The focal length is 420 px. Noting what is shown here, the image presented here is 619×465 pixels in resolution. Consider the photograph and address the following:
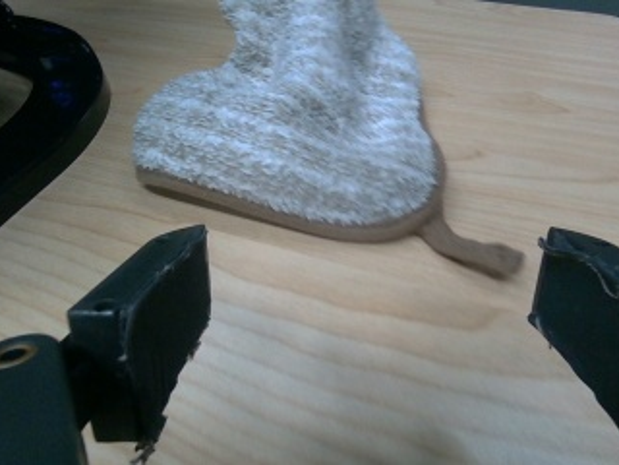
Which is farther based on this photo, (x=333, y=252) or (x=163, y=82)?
(x=163, y=82)

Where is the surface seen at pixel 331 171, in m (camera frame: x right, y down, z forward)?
(0.009, -0.024, 0.163)

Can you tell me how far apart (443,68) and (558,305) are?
24.0 centimetres

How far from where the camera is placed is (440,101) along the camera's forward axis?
25.3 centimetres

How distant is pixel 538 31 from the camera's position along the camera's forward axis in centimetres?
32.9

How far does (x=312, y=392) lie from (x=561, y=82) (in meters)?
0.263

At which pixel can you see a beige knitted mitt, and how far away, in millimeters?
(308,126), 171 millimeters

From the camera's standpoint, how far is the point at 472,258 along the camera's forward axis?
160mm

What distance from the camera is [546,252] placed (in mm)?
88

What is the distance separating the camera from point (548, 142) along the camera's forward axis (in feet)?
0.724

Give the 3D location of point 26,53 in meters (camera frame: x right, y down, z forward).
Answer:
(-0.187, -0.119, 0.286)

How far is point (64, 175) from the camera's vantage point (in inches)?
8.32

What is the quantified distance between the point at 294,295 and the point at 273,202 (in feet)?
0.130

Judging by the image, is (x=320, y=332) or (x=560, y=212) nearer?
(x=320, y=332)

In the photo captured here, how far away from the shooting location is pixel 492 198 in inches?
7.51

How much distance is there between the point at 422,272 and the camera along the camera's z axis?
162 millimetres

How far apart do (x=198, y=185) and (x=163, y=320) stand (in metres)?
0.109

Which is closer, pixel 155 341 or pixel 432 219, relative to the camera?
pixel 155 341
